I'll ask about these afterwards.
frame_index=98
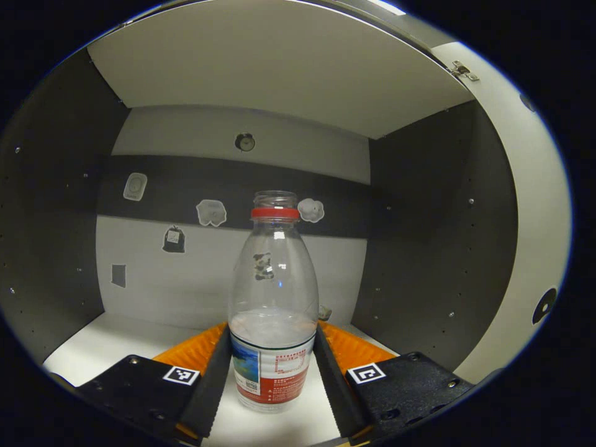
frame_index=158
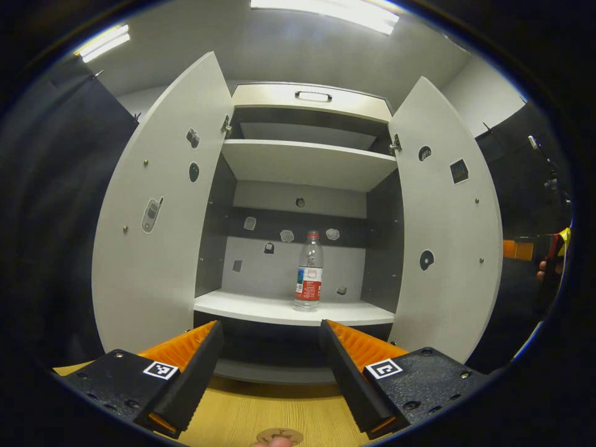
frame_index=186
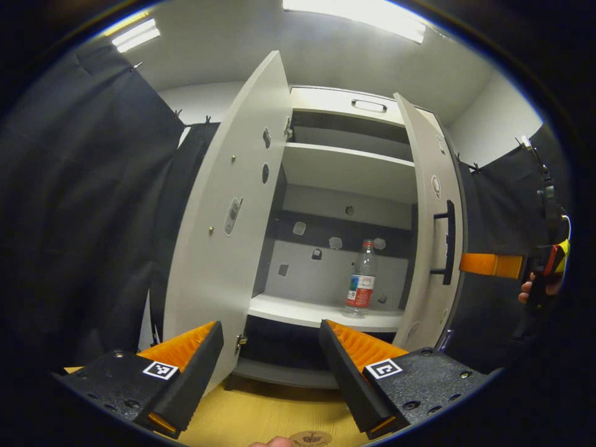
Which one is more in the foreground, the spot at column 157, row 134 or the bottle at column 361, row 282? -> the bottle at column 361, row 282
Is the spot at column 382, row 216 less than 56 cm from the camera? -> no
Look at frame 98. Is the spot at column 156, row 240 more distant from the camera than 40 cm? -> no
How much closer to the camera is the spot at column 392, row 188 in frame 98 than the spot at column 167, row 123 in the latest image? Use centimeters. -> 58.1 cm
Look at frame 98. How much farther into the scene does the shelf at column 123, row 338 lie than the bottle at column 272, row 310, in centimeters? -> 6.5 cm
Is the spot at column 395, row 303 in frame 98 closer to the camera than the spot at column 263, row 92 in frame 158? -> yes
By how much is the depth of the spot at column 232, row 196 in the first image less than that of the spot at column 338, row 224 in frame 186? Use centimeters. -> 42.6 cm
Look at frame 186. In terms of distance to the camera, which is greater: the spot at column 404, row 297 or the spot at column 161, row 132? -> the spot at column 161, row 132
